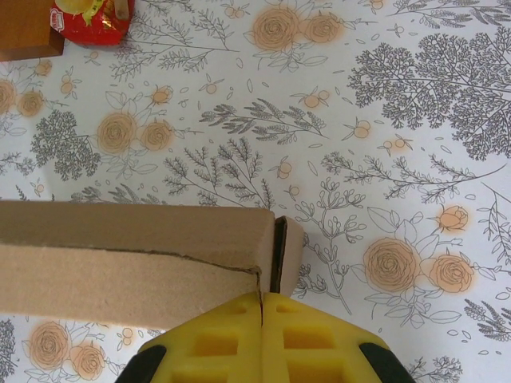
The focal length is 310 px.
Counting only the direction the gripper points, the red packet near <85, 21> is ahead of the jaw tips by 26 cm.
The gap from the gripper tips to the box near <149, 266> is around 4 cm.
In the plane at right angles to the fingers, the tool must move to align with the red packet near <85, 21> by 16 cm left and 9 cm up.
